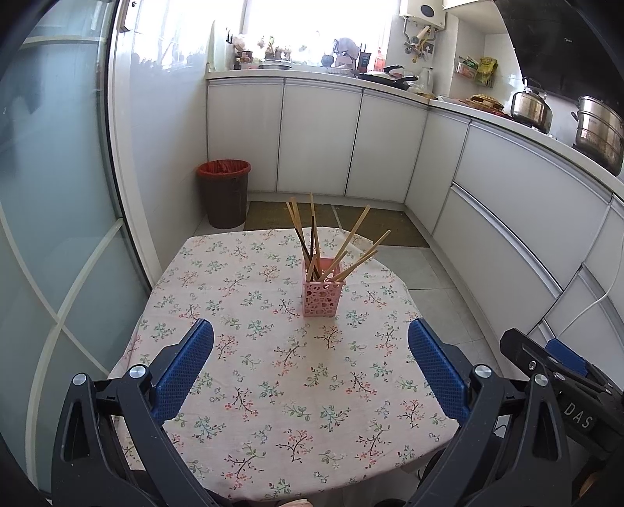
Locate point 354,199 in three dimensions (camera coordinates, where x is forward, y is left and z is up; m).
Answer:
(1.434, -0.260, 0.343)

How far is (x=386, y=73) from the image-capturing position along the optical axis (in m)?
1.13

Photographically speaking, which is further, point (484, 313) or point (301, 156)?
point (301, 156)

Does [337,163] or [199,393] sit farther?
[337,163]

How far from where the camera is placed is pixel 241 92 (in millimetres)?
968

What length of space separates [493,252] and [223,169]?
4.278ft

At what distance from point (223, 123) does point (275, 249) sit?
87.5 centimetres

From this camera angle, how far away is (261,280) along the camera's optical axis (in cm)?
55.0

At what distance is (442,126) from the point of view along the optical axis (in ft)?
3.21

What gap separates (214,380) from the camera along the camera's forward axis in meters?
0.34

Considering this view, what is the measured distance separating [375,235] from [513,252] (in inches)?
29.31

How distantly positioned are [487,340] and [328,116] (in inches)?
50.46

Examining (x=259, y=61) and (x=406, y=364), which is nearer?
(x=406, y=364)

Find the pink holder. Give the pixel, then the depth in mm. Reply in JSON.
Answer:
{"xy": [322, 291], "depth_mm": 443}

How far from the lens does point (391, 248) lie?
1.18 metres

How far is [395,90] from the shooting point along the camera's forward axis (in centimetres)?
99.5

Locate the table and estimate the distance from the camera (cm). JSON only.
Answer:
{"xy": [242, 425], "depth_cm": 29.1}

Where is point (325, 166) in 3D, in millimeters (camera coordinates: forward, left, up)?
(1279, -72, 492)

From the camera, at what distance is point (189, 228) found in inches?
40.38
